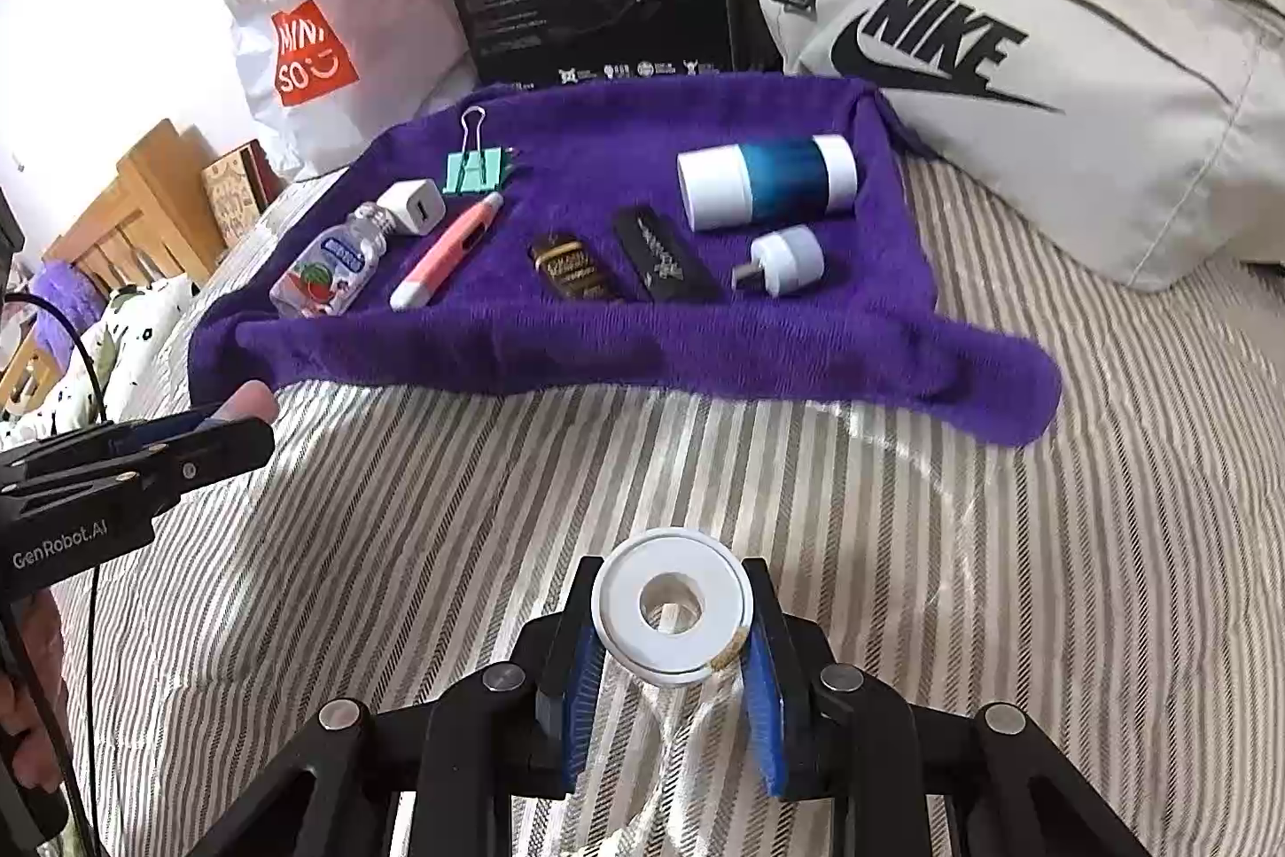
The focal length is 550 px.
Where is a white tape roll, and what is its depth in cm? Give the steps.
Pixel: (673, 602)
Edge pixels: (606, 649), (739, 562)
Apparent size = √((739 - 606)² + (649 - 562)²) = 159 px
True size ≈ 3.0 cm
Depth = focal length × true size / apparent size = 550 × 3.0 / 159 = 10.4 cm
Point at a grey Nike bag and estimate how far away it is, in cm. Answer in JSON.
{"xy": [1071, 70], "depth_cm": 14.4}
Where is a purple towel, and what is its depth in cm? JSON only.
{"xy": [599, 146], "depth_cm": 29.3}
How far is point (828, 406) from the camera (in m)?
0.181
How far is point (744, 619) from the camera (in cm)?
9.5
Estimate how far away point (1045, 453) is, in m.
0.157
